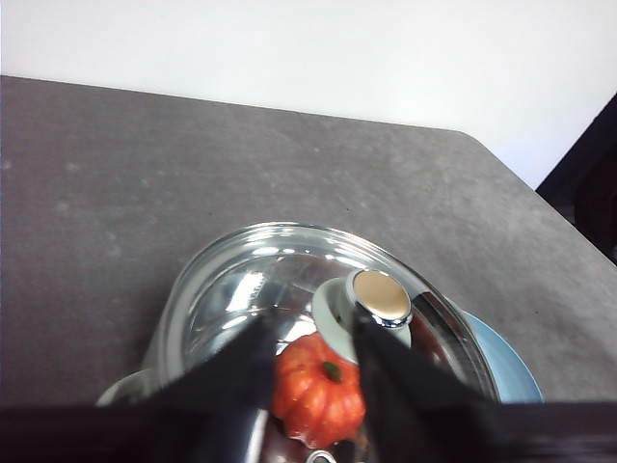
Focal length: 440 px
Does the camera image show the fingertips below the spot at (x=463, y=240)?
yes

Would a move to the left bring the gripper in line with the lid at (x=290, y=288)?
yes

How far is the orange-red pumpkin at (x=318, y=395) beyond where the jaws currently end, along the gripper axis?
5.1 in

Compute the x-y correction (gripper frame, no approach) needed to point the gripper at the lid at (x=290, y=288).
left: 0.9 in / down: 4.3 in

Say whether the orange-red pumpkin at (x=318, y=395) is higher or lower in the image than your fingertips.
lower

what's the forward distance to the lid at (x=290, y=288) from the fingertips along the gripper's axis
8.9 in

